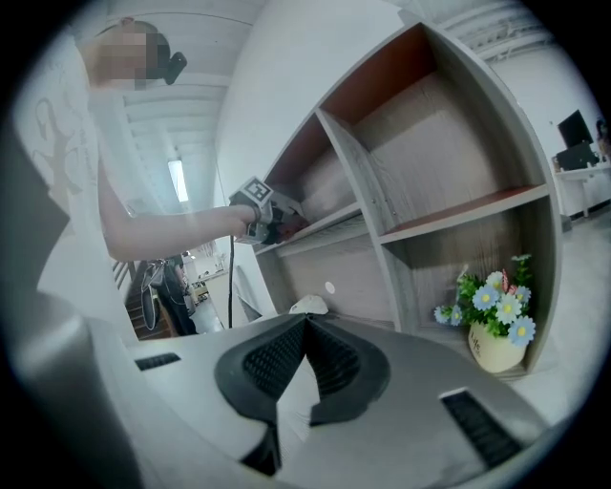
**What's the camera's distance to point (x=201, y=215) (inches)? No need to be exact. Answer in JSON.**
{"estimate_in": 10}

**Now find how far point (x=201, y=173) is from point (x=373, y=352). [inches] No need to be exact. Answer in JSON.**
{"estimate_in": 124}

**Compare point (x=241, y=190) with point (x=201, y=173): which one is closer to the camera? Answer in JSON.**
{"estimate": "point (x=241, y=190)"}

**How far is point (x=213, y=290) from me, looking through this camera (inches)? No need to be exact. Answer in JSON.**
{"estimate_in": 54}

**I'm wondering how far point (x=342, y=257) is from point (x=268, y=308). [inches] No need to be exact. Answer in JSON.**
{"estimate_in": 46}

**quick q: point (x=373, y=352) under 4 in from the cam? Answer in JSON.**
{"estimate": true}

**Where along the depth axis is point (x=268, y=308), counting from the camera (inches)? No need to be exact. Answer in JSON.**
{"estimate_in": 52}

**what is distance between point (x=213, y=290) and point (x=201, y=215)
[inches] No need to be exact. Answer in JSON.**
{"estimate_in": 59}

